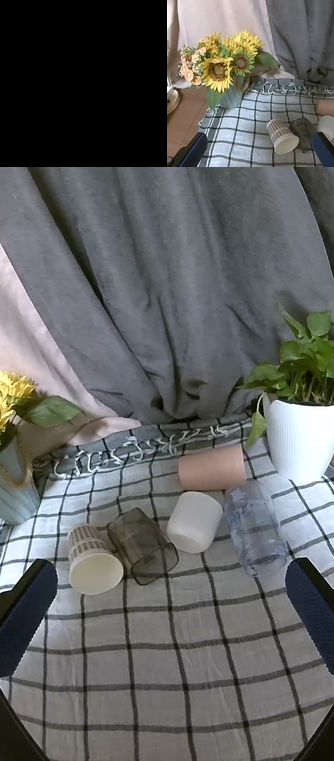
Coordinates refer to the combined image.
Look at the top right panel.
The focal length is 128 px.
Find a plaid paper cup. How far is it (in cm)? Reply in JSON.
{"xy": [281, 135], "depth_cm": 31.5}
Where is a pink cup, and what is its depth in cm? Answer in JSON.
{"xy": [330, 107], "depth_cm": 41.5}
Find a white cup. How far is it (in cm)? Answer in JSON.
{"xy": [327, 124], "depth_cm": 34.2}
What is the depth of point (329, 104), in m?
0.42
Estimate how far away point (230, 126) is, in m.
0.41
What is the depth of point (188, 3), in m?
0.33
